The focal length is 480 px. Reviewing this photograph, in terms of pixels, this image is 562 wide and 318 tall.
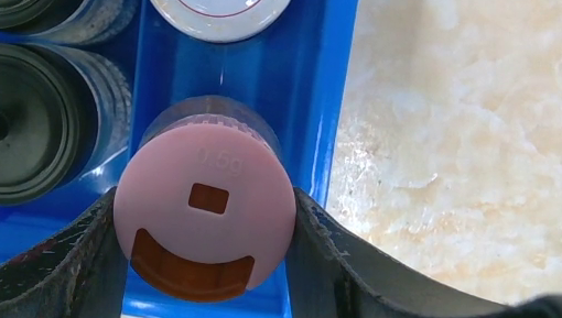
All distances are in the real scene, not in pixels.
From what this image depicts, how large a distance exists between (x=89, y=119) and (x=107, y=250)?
9.1 cm

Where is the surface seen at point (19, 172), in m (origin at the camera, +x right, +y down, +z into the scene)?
(-0.097, 0.005, 0.166)

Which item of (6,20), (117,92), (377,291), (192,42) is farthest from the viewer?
(192,42)

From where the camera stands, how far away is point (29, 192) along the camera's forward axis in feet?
0.554

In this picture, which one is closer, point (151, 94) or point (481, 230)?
point (151, 94)

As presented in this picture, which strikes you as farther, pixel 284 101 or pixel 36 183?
pixel 284 101

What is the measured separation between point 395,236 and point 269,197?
0.202 metres

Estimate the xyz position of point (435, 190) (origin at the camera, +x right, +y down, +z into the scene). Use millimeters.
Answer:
(92, 19, 301)

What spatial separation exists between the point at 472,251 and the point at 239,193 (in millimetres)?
234

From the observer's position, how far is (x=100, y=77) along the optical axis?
0.673 feet

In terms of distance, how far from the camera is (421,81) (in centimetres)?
28.8

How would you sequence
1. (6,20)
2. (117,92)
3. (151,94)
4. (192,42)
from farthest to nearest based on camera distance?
(192,42)
(151,94)
(117,92)
(6,20)

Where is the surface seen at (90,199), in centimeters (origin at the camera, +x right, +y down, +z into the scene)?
(-11.8, 2.6, 28.5)

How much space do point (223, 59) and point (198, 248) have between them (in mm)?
177

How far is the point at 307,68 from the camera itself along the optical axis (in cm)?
22.1

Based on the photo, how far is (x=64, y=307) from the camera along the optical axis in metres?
0.073

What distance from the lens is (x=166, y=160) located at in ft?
0.376

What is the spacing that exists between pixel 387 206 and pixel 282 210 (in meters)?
0.192

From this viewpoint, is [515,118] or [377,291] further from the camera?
[515,118]

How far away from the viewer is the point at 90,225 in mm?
104

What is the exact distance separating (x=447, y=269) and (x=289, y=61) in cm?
16.1

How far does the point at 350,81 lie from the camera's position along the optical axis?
285 millimetres

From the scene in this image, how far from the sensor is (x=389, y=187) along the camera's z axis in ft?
0.979
